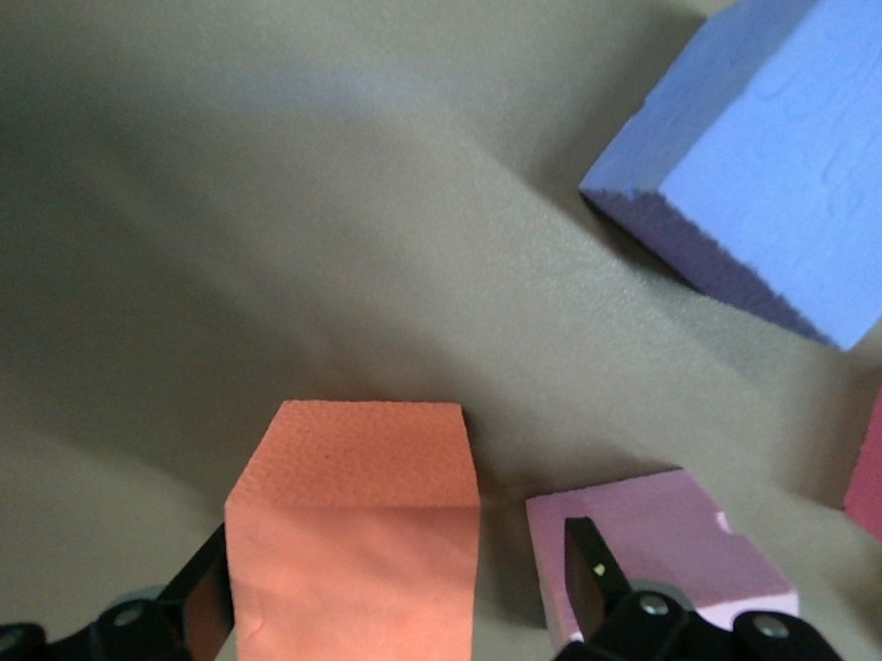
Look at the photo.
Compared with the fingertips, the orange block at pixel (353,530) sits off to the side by 1.0cm to the left.
